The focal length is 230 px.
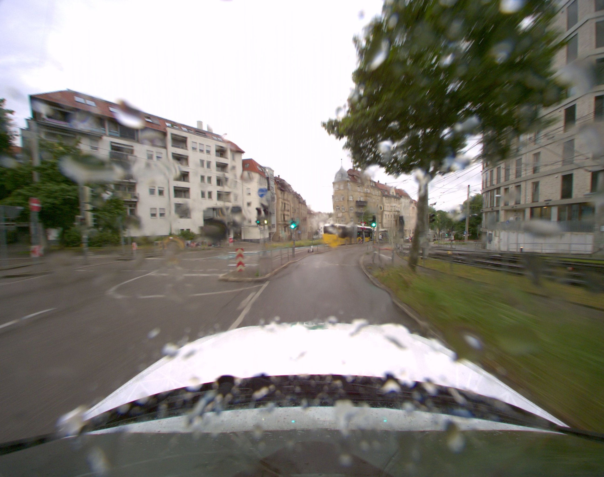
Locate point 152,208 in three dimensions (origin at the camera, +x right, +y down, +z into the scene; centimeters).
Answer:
(-2442, -446, 3590)

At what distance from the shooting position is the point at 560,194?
20.4 meters

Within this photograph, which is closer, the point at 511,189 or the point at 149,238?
the point at 511,189

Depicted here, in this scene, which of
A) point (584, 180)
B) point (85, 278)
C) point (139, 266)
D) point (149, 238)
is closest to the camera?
point (85, 278)

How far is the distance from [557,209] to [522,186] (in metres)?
4.85

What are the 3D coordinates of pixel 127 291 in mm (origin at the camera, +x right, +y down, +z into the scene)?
(-4813, 1455, 6087)

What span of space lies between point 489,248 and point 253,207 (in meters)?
45.5

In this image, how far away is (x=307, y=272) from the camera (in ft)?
31.1

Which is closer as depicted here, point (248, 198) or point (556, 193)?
point (556, 193)

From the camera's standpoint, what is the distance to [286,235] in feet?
236

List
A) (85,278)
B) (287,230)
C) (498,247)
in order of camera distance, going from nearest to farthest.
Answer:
(498,247) → (85,278) → (287,230)

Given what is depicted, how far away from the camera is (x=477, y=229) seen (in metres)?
56.9

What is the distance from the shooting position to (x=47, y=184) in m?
19.2

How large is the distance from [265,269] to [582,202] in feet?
87.2

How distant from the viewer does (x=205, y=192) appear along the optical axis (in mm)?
41532

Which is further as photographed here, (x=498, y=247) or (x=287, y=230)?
(x=287, y=230)

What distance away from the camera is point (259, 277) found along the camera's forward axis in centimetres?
803

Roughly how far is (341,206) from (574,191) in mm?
50068

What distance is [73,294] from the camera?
5.82 metres

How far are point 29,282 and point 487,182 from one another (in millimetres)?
44214

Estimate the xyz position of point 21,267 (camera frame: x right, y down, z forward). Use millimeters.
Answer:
(-15037, 1582, 11930)

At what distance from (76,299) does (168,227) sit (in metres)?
36.9

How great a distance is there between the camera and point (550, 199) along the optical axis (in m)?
21.2
